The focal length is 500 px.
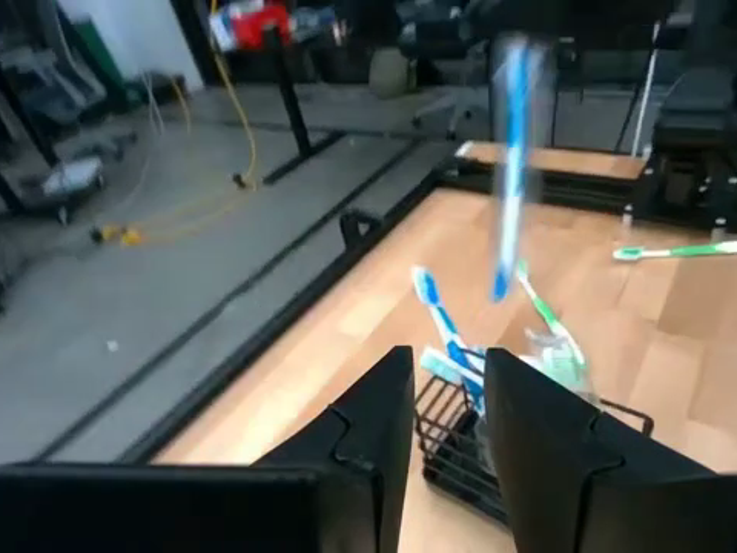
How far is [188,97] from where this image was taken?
5.054 metres

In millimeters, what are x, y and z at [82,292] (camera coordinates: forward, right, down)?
(2541, -1413, 81)

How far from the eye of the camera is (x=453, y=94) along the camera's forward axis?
340.9cm

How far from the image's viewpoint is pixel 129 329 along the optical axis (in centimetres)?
220.5

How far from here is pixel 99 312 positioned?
2367mm

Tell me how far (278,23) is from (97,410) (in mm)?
1992

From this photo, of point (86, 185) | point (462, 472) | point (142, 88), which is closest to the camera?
point (462, 472)

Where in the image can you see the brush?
(510, 154)

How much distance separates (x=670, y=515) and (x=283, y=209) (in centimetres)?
283.4

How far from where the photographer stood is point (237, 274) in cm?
238.2

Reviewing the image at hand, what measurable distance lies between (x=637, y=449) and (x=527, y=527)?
0.025 m

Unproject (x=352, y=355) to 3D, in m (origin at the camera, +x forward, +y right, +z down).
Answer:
(0.567, -0.017, 0.090)

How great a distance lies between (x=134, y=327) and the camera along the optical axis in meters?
2.207

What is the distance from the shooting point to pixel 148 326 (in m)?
2.195

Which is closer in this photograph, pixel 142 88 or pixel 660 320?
pixel 660 320

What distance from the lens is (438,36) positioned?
1.979 m

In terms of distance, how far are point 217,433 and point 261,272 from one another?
5.665 ft

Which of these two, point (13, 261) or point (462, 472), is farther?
point (13, 261)
